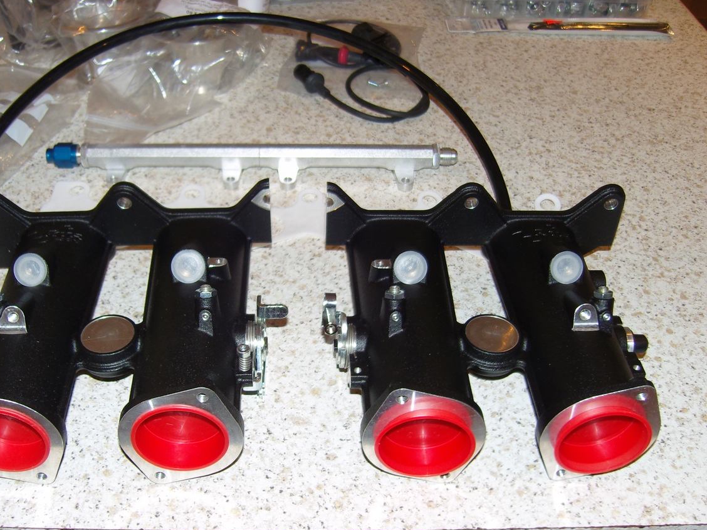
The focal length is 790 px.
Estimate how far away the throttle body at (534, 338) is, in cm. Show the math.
Opposite edges: (323, 334), (643, 336)
True span: about 18.4 cm
Apparent span = sqrt((643 - 323)^2 + (336 - 334)^2) = 320 px
Distance = focal length * true span / apparent span = 790 * 18.4 / 320 = 45.4 cm
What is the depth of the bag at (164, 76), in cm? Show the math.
Opposite edges: (85, 122), (267, 40)
True span: about 17.6 cm
Apparent span = sqrt((267 - 85)^2 + (122 - 40)^2) = 200 px
Distance = focal length * true span / apparent span = 790 * 17.6 / 200 = 69.5 cm
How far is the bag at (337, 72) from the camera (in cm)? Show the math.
Opposite edges: (279, 73), (420, 90)
True span: about 13.5 cm
Apparent span = sqrt((420 - 279)^2 + (90 - 73)^2) = 142 px
Distance = focal length * true span / apparent span = 790 * 13.5 / 142 = 75.1 cm
